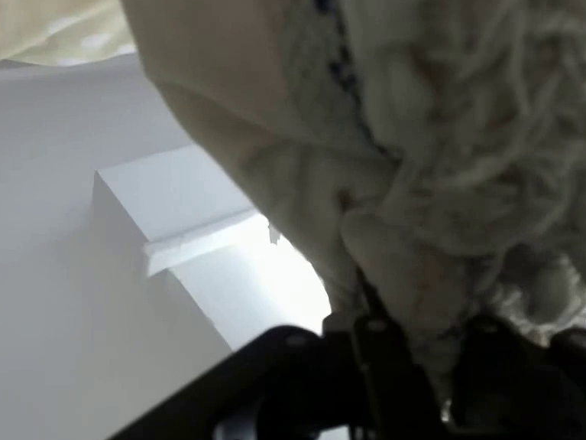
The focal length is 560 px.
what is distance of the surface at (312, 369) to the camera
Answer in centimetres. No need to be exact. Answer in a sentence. The picture puts the surface at (312, 369) at a depth of 12 cm.
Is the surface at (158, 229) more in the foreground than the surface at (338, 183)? Nope.
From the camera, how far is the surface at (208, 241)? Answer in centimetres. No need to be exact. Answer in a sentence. The z-distance from the camera to the surface at (208, 241) is 70 cm.
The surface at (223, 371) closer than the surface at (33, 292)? Yep.
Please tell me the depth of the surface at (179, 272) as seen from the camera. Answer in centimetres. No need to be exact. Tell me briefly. The surface at (179, 272) is at a depth of 68 cm.
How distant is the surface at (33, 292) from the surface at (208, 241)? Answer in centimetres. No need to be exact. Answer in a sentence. The actual distance between the surface at (208, 241) and the surface at (33, 292) is close to 21 cm.
